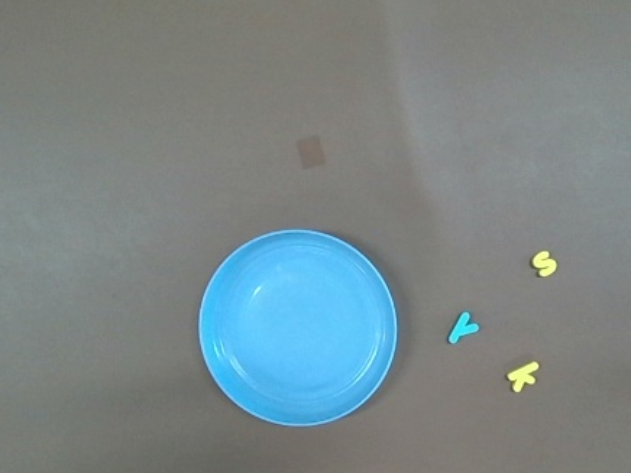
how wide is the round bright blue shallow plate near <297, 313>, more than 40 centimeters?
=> nope
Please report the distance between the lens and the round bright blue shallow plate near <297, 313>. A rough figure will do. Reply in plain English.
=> The estimated depth of the round bright blue shallow plate near <297, 313> from the camera is 58 centimeters.
